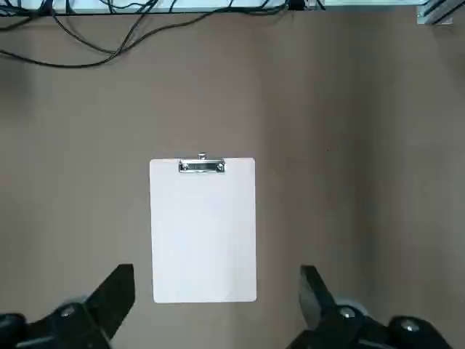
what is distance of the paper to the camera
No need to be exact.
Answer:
Approximately 0.60 meters.
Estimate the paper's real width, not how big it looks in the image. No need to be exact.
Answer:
Approximately 0.22 meters.
